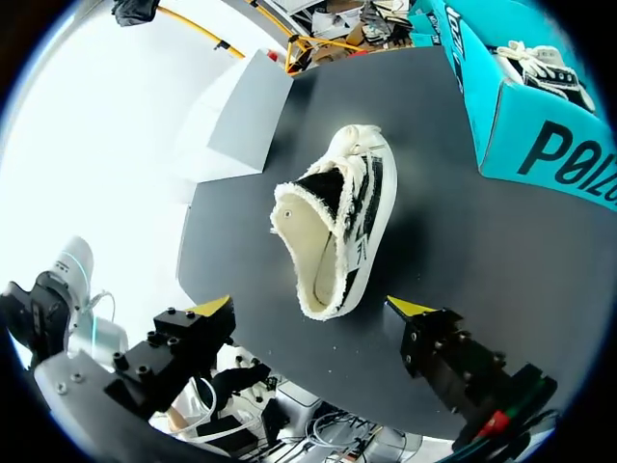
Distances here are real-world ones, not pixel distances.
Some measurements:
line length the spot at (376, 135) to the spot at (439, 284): 19cm
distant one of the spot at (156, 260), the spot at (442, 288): The spot at (156, 260)
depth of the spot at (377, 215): 22cm
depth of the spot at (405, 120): 25cm
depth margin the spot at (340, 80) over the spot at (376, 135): 12cm
